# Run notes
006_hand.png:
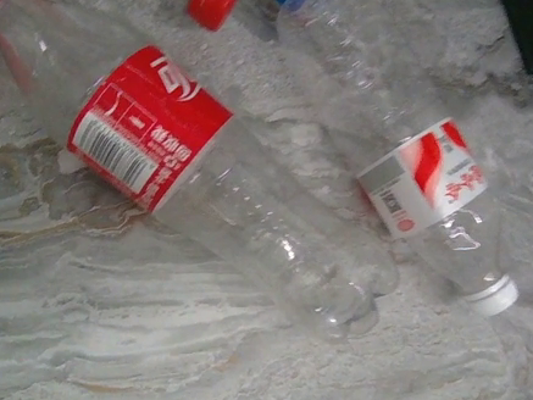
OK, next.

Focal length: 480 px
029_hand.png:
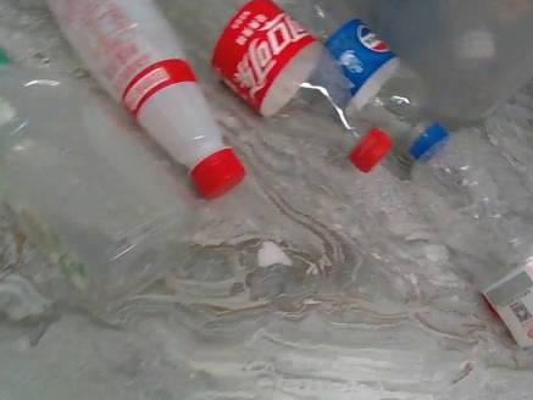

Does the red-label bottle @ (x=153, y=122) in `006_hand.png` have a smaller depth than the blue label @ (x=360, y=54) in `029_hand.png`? yes
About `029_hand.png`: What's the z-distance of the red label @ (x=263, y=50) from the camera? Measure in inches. ~11.8 inches
